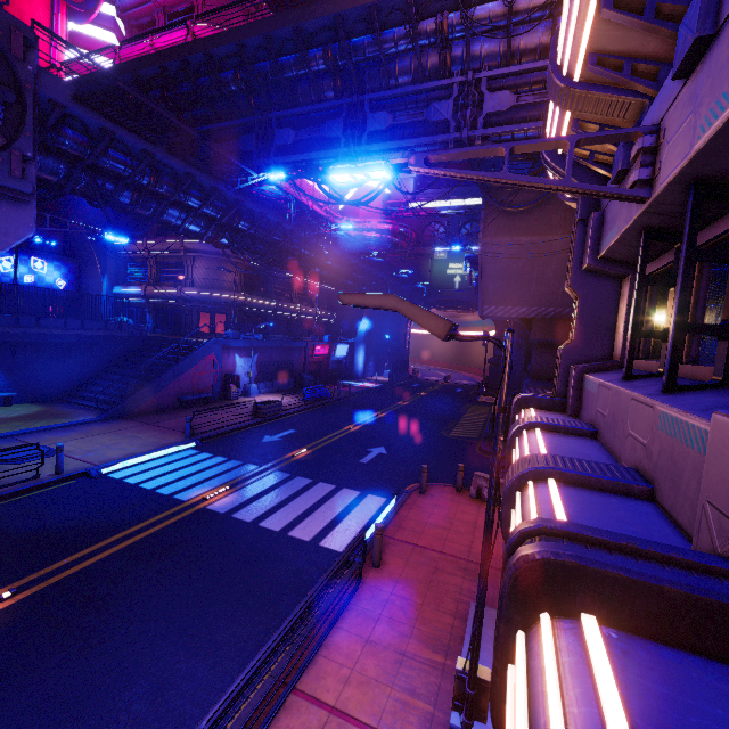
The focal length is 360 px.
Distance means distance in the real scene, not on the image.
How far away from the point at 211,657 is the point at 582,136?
923 centimetres

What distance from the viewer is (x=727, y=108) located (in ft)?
6.75

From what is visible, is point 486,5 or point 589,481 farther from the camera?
point 486,5

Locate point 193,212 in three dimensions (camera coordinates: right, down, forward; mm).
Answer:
(-8407, -7457, 17875)

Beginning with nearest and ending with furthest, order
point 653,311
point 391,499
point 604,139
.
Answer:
point 604,139, point 653,311, point 391,499

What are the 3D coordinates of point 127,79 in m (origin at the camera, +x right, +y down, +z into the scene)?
(-12.82, -15.40, 19.67)

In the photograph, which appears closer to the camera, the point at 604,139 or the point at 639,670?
the point at 639,670

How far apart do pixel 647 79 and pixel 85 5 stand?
137ft

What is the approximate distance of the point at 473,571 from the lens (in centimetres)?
918

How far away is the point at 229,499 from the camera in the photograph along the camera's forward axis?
1238 centimetres

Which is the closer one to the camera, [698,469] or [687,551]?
[687,551]

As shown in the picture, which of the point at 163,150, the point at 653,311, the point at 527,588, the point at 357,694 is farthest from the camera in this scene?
the point at 163,150

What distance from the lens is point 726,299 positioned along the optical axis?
276 centimetres

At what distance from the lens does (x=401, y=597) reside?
8.05 metres

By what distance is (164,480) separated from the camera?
13500 mm

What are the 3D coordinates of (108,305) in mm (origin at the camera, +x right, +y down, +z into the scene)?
(-26484, -6075, 37750)

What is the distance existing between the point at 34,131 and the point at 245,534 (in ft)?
40.5

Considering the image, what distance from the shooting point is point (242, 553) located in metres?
9.51

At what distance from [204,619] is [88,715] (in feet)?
6.92

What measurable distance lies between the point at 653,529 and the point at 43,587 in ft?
35.9

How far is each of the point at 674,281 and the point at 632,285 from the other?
5.15 ft

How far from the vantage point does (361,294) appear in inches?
159

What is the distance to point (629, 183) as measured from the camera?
335 cm
